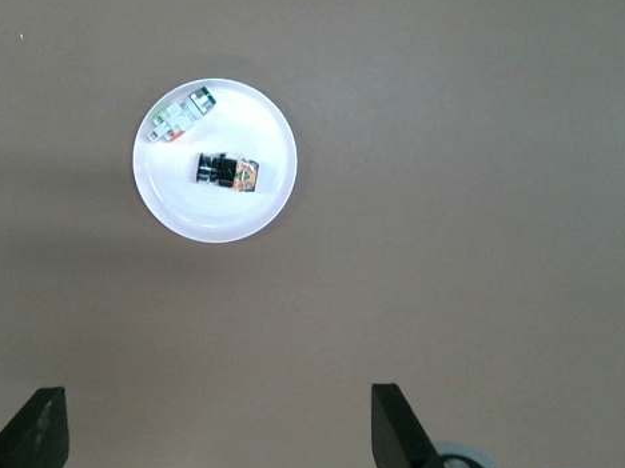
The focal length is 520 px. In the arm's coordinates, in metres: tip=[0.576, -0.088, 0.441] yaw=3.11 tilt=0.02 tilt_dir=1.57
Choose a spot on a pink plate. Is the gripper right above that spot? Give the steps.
Pink plate: at (215, 214)
Where the gripper would land: (239, 206)
Gap right in the image ≈ -0.029 m
Gap up in the image ≈ -0.008 m
Image right, in the arm's axes = (cos(yaw), sin(yaw)) = (cos(3.11), sin(3.11)) = (-1.000, 0.032)
Image up, in the arm's axes = (-sin(yaw), cos(yaw)) = (-0.032, -1.000)
Move = gap right × image right + gap up × image up = -0.029 × (-1.000, 0.032) + (-0.008) × (-0.032, -1.000) = (0.029, 0.007) m
Target = tip + move = (0.576, -0.088) + (0.029, 0.007) = (0.605, -0.081) m
Distance to move = √(0.029² + 0.007²) = 0.030 m
Lined up (within 0.02 m)? 0.030 ≥ 0.02, so no
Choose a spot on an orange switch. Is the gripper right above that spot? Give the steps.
Orange switch: at (227, 172)
Where the gripper would land: (239, 206)
Gap right in the image ≈ -0.012 m
Gap up in the image ≈ 0.041 m
Image right, in the arm's axes = (cos(yaw), sin(yaw)) = (cos(3.11), sin(3.11)) = (-1.000, 0.032)
Image up, in the arm's axes = (-sin(yaw), cos(yaw)) = (-0.032, -1.000)
Move = gap right × image right + gap up × image up = -0.012 × (-1.000, 0.032) + 0.041 × (-0.032, -1.000) = (0.011, -0.041) m
Target = tip + move = (0.576, -0.088) + (0.011, -0.041) = (0.587, -0.129) m
Distance to move = √(0.011² + (-0.041)²) = 0.042 m
Lined up (within 0.02 m)? 0.042 ≥ 0.02, so no
